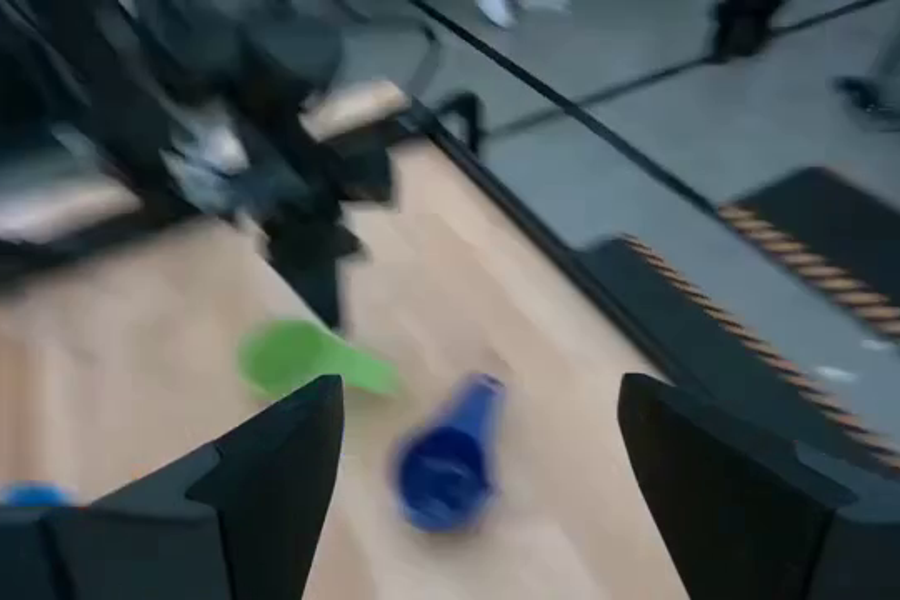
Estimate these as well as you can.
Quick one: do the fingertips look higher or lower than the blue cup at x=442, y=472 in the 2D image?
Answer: higher
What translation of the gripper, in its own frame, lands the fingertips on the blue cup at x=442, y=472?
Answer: right: 0.1 centimeters, down: 21.8 centimeters and forward: 25.5 centimeters
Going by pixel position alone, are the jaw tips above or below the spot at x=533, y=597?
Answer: above
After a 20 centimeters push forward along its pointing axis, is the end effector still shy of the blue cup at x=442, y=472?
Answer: yep
